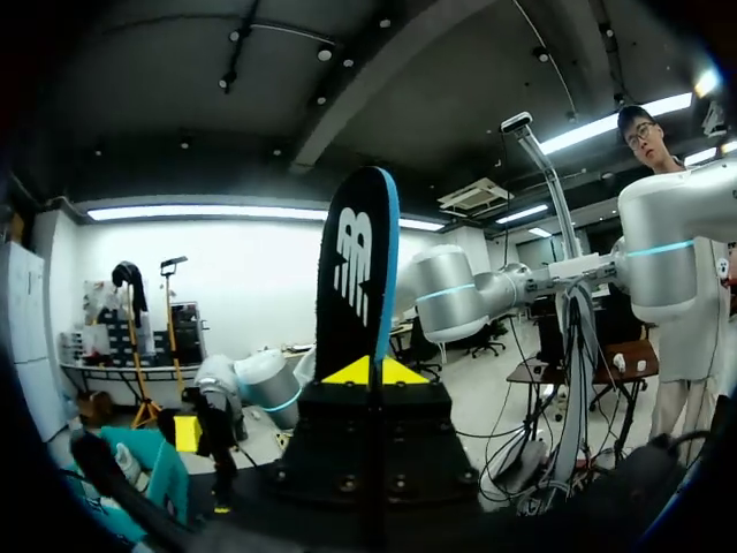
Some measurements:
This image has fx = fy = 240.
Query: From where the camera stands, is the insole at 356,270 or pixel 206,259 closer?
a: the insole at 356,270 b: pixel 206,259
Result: a: the insole at 356,270
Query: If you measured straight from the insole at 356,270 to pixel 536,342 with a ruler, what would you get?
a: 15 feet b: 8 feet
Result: a: 15 feet
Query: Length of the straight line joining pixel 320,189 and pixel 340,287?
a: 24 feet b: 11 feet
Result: b: 11 feet
